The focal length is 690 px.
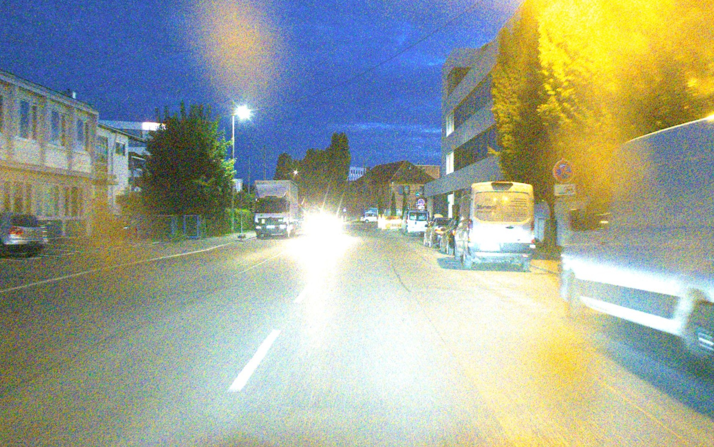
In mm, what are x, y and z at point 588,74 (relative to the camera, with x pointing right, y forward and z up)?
(7026, 20613, 4299)

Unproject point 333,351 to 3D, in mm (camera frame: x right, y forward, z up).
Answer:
(-259, 7743, -1365)

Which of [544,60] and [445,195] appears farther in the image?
[445,195]

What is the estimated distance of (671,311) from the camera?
24.1 feet

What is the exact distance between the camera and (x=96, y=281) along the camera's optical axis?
54.7 ft

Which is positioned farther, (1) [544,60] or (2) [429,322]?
(1) [544,60]

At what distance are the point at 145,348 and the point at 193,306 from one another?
3649 mm

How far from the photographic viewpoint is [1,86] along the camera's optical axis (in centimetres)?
2886

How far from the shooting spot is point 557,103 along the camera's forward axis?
22.0 m

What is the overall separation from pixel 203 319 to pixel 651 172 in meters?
6.51

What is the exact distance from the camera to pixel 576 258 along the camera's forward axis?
10.3 meters

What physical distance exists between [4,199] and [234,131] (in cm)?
2691

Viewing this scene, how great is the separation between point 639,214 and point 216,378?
533 centimetres

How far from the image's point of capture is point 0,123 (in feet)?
96.9

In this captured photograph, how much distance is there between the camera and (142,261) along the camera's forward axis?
2425 cm

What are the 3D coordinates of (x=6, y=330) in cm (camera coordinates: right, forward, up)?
(-488, 980, -142)

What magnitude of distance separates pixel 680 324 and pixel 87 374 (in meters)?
6.02

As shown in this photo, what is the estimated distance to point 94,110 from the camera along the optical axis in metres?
37.8

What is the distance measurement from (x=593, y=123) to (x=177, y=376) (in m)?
16.9

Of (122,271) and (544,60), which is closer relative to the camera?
(122,271)

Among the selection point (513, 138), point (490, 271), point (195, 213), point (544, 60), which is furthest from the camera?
point (195, 213)

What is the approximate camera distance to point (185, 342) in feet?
27.6

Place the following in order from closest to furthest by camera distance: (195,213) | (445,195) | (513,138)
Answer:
(513,138), (195,213), (445,195)
